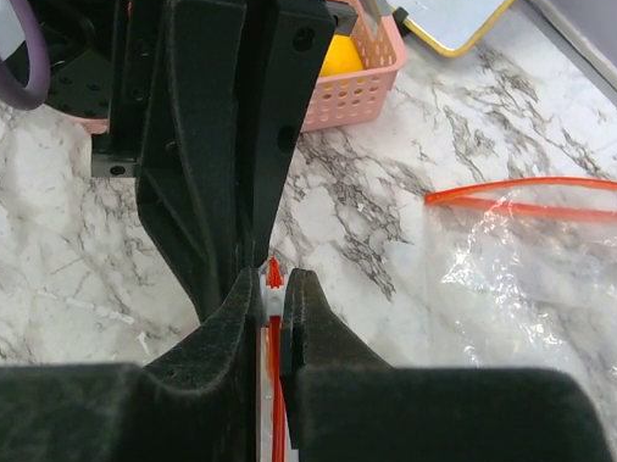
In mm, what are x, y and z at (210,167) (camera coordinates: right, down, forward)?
(-31, -20, 151)

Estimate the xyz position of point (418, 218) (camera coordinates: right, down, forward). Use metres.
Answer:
(0.102, -0.011, 0.446)

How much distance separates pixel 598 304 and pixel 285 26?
0.396m

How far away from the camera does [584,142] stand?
48.7cm

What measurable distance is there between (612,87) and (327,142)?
1.067 ft

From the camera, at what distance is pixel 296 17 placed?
142 millimetres

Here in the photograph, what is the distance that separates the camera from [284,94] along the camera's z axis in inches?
6.09

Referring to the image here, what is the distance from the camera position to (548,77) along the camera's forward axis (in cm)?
52.1

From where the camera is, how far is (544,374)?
0.035m

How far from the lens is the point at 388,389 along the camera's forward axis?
0.033 metres

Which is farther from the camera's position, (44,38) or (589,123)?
(589,123)

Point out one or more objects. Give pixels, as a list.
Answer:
- orange zip strip (273, 277)

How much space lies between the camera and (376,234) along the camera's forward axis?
17.25 inches

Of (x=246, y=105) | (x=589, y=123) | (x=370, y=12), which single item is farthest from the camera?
(x=589, y=123)

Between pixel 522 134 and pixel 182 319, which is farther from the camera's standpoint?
pixel 522 134

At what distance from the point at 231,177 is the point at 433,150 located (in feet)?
1.183

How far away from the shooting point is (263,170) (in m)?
0.161

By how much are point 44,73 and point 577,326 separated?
424mm
